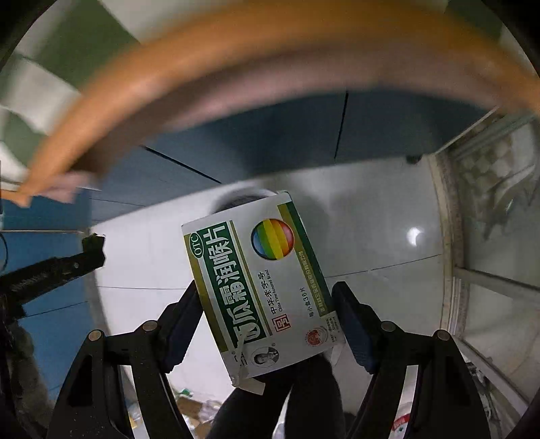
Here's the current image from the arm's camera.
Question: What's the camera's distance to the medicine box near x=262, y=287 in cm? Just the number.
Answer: 10.8

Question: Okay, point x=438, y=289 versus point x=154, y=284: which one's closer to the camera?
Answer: point x=438, y=289

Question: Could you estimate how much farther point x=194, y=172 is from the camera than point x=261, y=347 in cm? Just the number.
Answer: 37.0

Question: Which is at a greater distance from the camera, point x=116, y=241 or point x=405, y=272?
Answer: point x=116, y=241

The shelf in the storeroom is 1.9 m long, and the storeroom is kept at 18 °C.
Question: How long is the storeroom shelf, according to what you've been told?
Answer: 1.9 m

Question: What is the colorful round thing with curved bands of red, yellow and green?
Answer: A rainbow-like circle printed on the package

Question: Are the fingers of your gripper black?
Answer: Yes, your gripper's fingers are black.

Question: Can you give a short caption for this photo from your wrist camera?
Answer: Gripper holding a printed package

